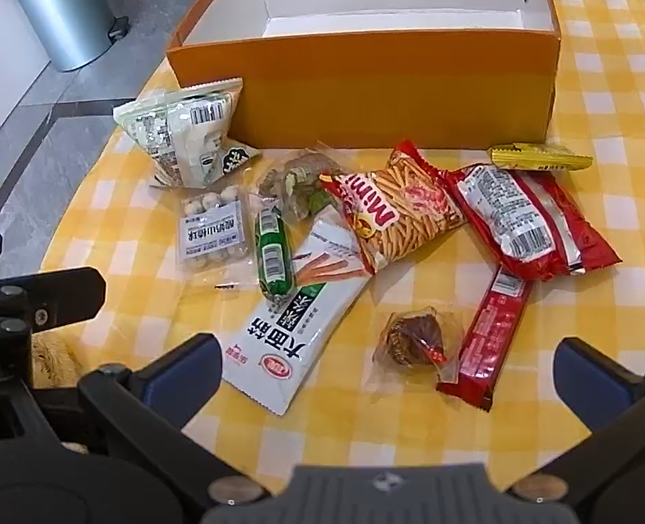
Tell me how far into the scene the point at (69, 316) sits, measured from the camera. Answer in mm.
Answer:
158 millimetres.
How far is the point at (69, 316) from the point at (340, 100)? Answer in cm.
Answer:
28.1 centimetres.
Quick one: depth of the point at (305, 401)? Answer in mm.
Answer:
322 millimetres.
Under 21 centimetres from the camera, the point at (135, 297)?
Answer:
No.
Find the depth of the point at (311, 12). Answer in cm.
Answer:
54.0 centimetres.
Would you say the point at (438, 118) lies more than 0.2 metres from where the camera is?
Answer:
Yes.
